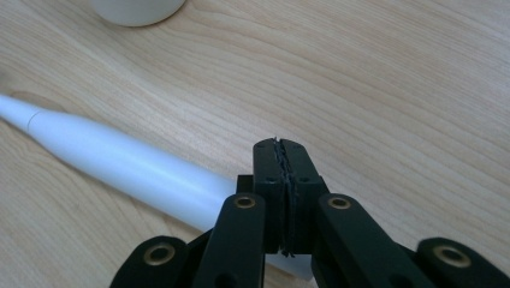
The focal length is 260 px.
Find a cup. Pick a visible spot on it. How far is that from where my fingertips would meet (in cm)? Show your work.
Where the fingertips would meet: pixel (275, 159), depth ≈ 11.2 cm
Cup: pixel (131, 13), depth ≈ 16.6 cm
Forward = object depth − fingertip depth = 16.6 − 11.2 = 5.4 cm
Right of the fingertips ≈ -8.7 cm
Down from the fingertips ≈ -9.0 cm
Total distance = √(forward² + right² + down²) = √(5.4² + (-8.7)² + (-9.0)²) = 13.6 cm
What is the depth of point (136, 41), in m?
0.17
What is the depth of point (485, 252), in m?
0.12
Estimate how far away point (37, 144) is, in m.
0.14
